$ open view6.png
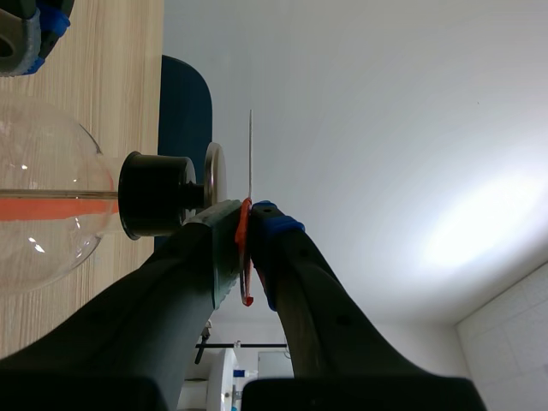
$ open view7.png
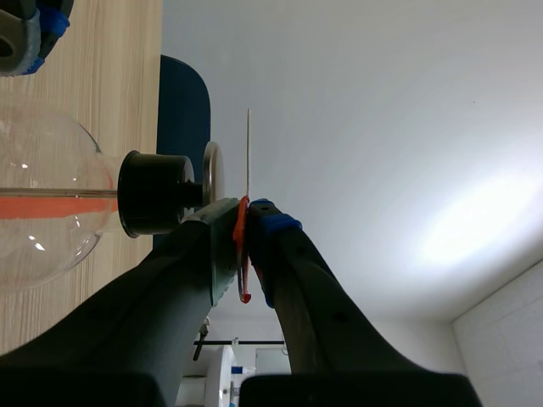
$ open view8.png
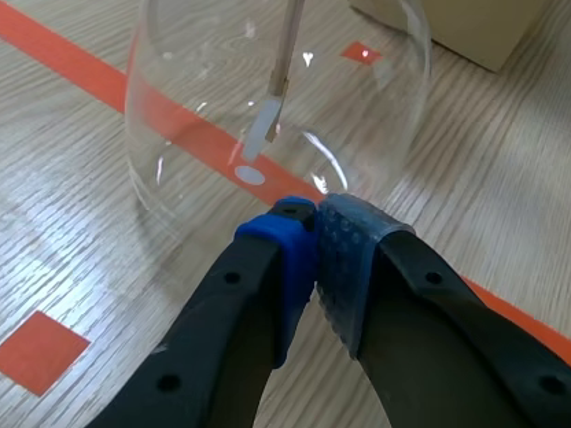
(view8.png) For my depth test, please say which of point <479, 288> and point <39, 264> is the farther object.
point <479, 288>

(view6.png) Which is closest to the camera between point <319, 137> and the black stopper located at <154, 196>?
the black stopper located at <154, 196>

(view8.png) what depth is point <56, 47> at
about 23.9 cm

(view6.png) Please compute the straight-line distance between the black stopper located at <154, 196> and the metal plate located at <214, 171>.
about 2.7 cm

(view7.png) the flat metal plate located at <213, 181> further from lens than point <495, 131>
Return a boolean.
false

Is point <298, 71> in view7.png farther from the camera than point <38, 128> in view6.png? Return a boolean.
true

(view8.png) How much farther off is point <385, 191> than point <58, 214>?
about 3.5 cm

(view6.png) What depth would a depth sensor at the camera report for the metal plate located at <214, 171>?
about 13.6 cm

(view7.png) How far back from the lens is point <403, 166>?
about 125.2 cm

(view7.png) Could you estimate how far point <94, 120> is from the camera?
about 33.9 cm

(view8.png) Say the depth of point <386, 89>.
about 16.4 cm

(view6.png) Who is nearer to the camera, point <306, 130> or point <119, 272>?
point <119, 272>

